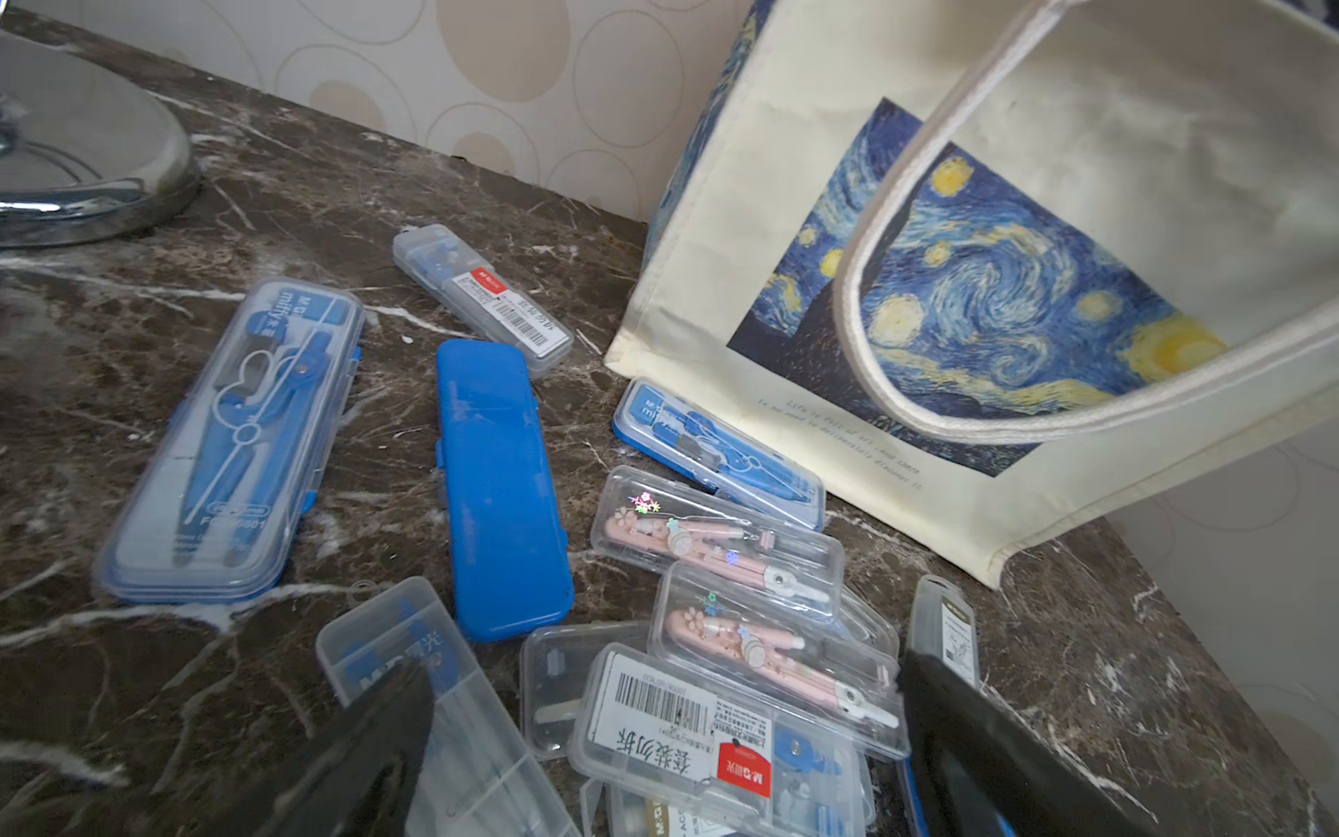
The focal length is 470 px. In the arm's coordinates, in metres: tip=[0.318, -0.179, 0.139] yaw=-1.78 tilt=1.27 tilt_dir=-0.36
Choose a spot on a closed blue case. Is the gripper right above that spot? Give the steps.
Closed blue case: at (501, 487)
Spot straight below the gripper: (522, 780)
Gap right in the picture ≈ -0.034 m
Gap up in the picture ≈ 0.109 m
Picture right, in the arm's axes = (cos(yaw), sin(yaw)) = (cos(-1.78), sin(-1.78)) = (-0.208, -0.978)
Picture up, in the arm's axes = (-sin(yaw), cos(yaw)) = (0.978, -0.208)
Move = gap right × picture right + gap up × picture up = -0.034 × (-0.208, -0.978) + 0.109 × (0.978, -0.208) = (0.114, 0.011) m
Target = tip + move = (0.318, -0.179) + (0.114, 0.011) = (0.432, -0.168) m
Distance to move = √(0.114² + 0.011²) = 0.115 m
Lined up (within 0.02 m)? 0.115 ≥ 0.02, so no
